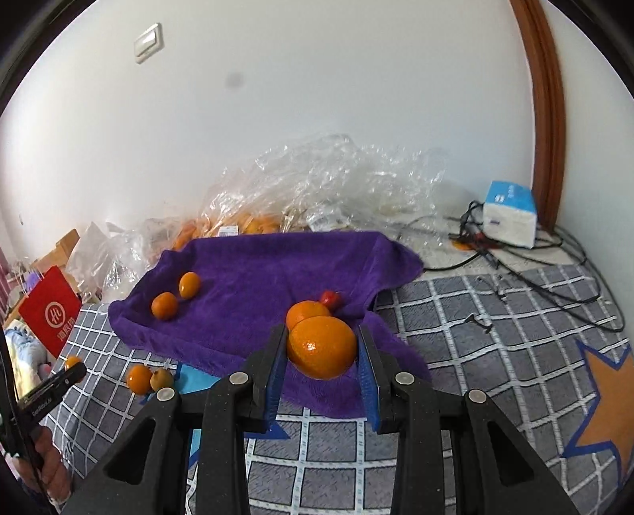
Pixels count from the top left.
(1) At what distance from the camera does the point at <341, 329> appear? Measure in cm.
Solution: 10.5 cm
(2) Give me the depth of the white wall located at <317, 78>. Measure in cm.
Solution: 35.1 cm
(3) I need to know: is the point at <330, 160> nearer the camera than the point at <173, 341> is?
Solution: no
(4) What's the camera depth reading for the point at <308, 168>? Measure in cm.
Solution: 41.0 cm
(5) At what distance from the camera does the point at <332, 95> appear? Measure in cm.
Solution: 36.5 cm
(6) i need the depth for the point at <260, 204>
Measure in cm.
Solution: 43.2 cm
